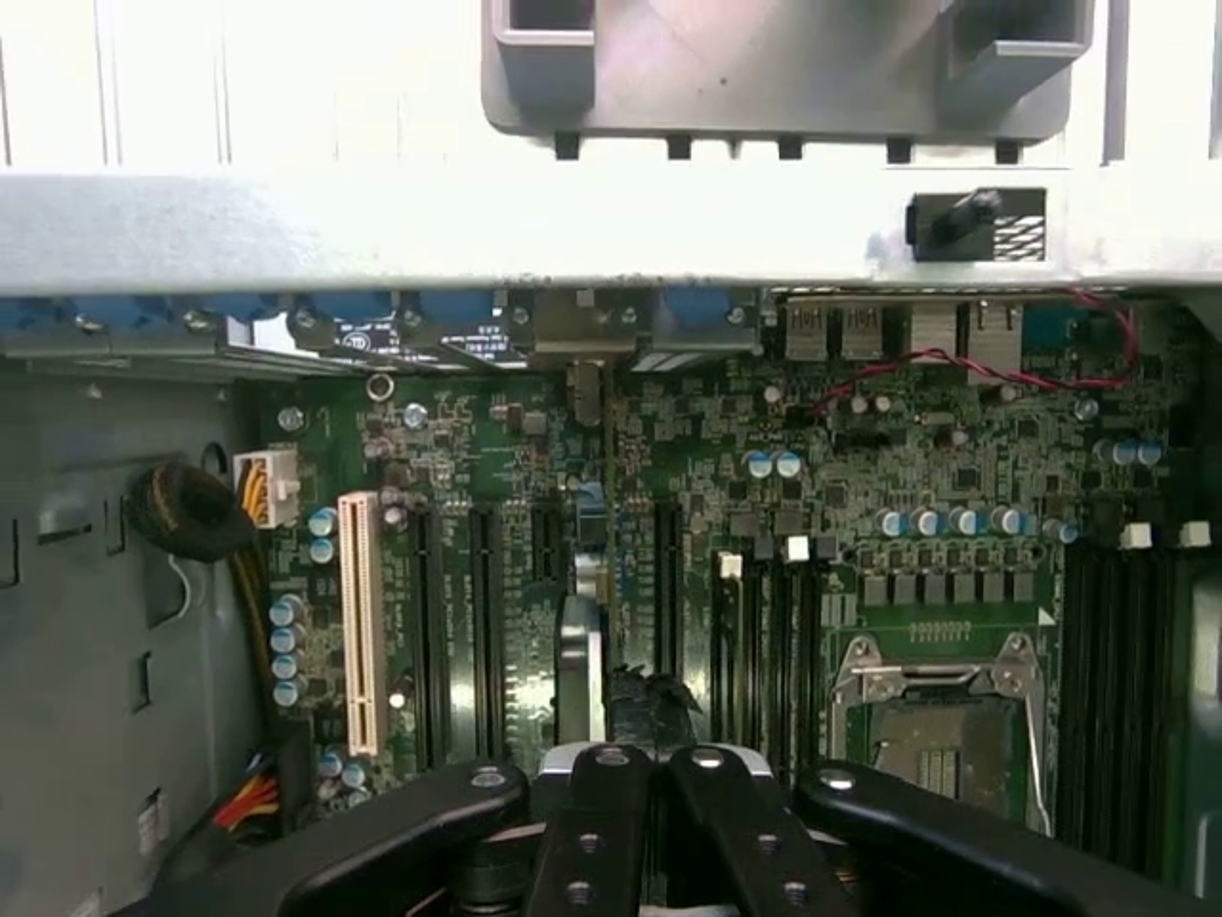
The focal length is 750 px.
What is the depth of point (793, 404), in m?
0.254
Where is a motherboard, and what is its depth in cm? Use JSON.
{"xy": [812, 577], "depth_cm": 25.3}
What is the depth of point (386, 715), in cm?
25.3
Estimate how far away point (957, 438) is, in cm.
24.5
